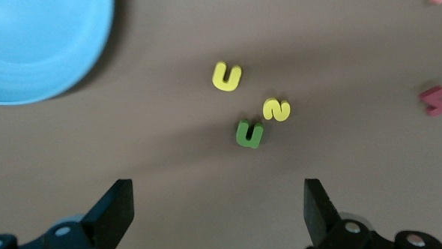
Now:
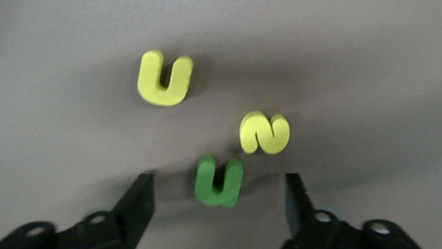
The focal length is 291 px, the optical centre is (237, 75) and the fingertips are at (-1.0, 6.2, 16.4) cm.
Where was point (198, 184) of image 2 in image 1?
[238, 134]
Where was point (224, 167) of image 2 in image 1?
[253, 126]
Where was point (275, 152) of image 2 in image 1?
[281, 120]
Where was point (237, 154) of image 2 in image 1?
[261, 120]
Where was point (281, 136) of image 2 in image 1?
[285, 111]
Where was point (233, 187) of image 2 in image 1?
[257, 138]
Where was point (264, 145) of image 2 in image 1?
[276, 116]
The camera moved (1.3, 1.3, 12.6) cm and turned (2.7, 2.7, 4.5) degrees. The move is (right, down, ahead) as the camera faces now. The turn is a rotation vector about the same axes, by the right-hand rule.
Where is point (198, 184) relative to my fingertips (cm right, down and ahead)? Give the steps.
Same point in image 1: (238, 134)
Lens distortion: small
Corrected for the turn = (238, 134) rotated by (-2.7, -2.7, -4.5) degrees = (229, 149)
Parallax in y = 149 − 184 = -35 px
Pixels from centre = 149 − 75 = 74 px
Depth = (focal length × move down − pixels from centre × move ahead) ÷ parallax = (291 × 1.3 − 74 × 12.6) ÷ (-35) = (378.3 − 932.4) ÷ (-35) = -554.1 ÷ (-35) = 15.8 cm
Right of the camera = (x − centre x) × depth ÷ focal length = (198 − 237) × 15.8 ÷ 291 = -2.1 cm
Down from the camera = (y − centre y) × depth ÷ focal length = (184 − 75) × 15.8 ÷ 291 = 5.9 cm
From the fingertips = (right, down, depth) − fingertips = (-2.1, 5.9, 15.8) − (-1.0, 6.2, 16.4) = (-1.1, -0.3, -0.6) cm
If I closed now, would that point be between the fingertips? yes
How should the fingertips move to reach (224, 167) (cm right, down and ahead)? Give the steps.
Same point in image 1: (253, 126)
Lens distortion: small
Corrected for the turn = (253, 126) rotated by (-2.7, -2.7, -4.5) degrees = (244, 139)
Parallax in y = 139 − 167 = -28 px
Pixels from centre = 139 − 75 = 64 px
Depth = (focal length × move down − pixels from centre × move ahead) ÷ parallax = (291 × 1.3 − 64 × 12.6) ÷ (-28) = (378.3 − 806.4) ÷ (-28) = -428.1 ÷ (-28) = 15.3 cm
Right of the camera = (x − centre x) × depth ÷ focal length = (224 − 237) × 15.3 ÷ 291 = -0.7 cm
Down from the camera = (y − centre y) × depth ÷ focal length = (167 − 75) × 15.3 ÷ 291 = 4.8 cm
From the fingertips = (right, down, depth) − fingertips = (-0.7, 4.8, 15.3) − (-1.0, 6.2, 16.4) = (0.3, -1.4, -1.1) cm
If I closed now, would that point be between the fingertips? maybe
